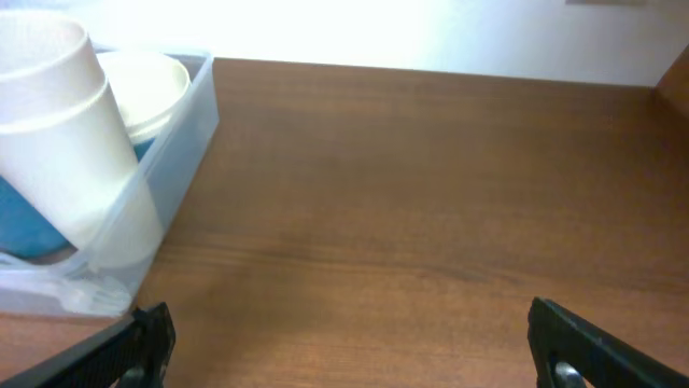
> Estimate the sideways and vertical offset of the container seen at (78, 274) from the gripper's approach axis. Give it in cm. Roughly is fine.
left: 18 cm; down: 7 cm
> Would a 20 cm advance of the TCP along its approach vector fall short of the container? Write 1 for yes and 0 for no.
0
